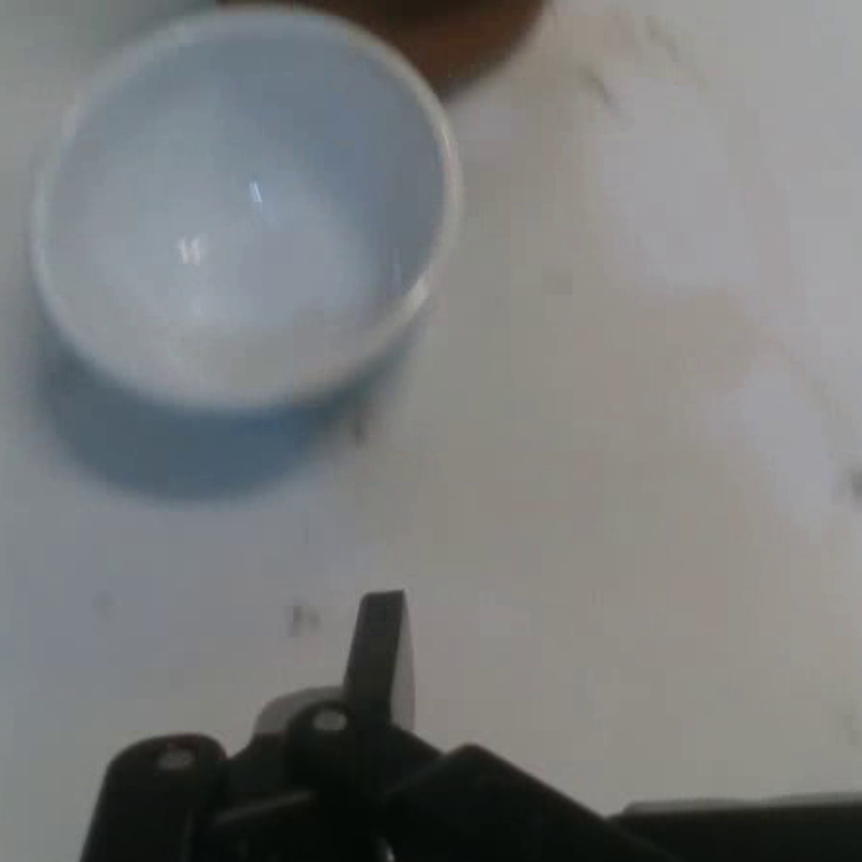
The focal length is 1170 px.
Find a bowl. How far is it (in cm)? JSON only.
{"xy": [245, 204], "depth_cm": 45.4}
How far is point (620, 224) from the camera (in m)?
0.452
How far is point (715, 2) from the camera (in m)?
0.483
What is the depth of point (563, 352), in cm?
43.6
